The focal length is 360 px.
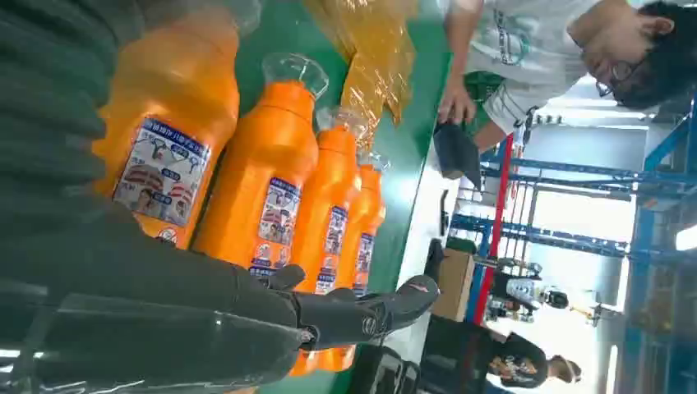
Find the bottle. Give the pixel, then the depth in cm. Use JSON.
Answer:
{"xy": [270, 188], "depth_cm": 28.6}

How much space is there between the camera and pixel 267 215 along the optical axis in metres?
0.28

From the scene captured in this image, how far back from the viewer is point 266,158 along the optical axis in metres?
0.29

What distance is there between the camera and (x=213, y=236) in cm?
26.7

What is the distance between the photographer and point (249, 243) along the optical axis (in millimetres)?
271

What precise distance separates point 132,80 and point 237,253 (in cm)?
13.5

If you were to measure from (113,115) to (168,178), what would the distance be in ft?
0.13

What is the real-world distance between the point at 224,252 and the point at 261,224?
0.04m

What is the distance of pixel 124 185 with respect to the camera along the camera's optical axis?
17.8cm

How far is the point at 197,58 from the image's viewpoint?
0.20 meters

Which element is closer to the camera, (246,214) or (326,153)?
(246,214)

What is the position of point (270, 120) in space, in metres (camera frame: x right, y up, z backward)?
(-0.066, 0.066, -0.296)

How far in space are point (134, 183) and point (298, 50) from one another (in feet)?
0.85

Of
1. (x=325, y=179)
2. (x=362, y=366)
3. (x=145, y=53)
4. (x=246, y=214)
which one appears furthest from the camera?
(x=362, y=366)

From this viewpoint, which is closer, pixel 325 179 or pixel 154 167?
pixel 154 167

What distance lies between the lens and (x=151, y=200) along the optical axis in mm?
188

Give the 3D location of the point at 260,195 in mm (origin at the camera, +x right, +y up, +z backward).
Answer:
(-69, 3, -281)

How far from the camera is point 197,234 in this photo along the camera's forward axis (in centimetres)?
27.8
